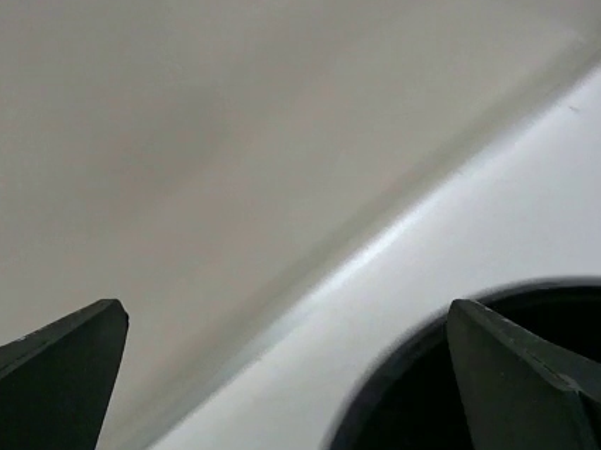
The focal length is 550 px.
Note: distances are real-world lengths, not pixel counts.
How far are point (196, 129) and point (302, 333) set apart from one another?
0.27m

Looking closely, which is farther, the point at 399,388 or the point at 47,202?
the point at 47,202

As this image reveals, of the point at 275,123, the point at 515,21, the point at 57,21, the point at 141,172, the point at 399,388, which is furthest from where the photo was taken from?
the point at 515,21

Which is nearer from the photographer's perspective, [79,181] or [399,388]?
[399,388]

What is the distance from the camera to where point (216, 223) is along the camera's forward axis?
493mm

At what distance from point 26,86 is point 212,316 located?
11.51 inches

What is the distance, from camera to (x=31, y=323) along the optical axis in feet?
1.45

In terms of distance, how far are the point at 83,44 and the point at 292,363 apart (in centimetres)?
37.0

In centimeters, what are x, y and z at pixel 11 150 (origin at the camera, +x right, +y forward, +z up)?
(-18.5, 35.9, 4.8)

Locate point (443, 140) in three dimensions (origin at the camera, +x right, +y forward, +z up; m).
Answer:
(0.160, 0.616, 0.094)

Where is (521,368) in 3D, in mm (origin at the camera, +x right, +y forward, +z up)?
(41, 101, -27)

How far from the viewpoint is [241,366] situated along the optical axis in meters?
0.60

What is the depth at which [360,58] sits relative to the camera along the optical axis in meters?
0.48

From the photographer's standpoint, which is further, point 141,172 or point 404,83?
point 404,83

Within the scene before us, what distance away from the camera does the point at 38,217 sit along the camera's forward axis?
0.40 meters

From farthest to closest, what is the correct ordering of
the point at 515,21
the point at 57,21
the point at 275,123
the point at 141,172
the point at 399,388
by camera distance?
the point at 515,21 > the point at 275,123 > the point at 141,172 > the point at 57,21 > the point at 399,388

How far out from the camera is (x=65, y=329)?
113mm

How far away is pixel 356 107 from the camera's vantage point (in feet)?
1.68

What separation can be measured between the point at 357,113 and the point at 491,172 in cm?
21.1

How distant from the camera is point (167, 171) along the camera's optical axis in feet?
1.42

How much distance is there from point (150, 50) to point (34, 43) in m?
0.07

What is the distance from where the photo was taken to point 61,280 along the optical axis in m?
0.43

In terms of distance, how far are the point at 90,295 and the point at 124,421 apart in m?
0.19
